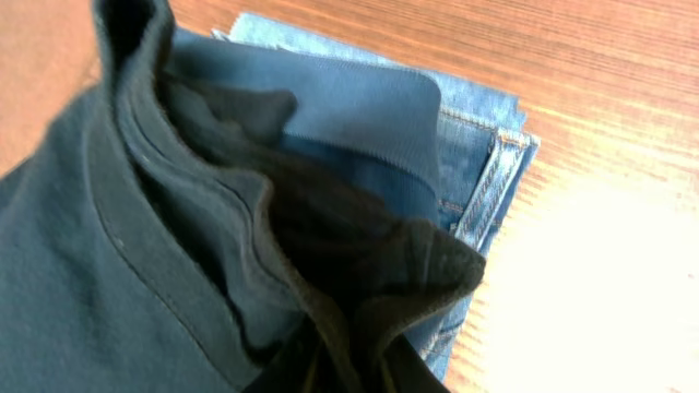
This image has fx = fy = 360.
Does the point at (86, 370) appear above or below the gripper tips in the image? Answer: In the image, the point at (86, 370) is below the gripper tips.
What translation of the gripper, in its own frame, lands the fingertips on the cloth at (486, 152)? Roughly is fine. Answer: Move 0.05 meters right, 0.03 meters up and 0.06 meters forward.
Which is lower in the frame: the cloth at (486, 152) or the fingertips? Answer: The fingertips are lower in the frame.
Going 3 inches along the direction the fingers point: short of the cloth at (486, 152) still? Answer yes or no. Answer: No
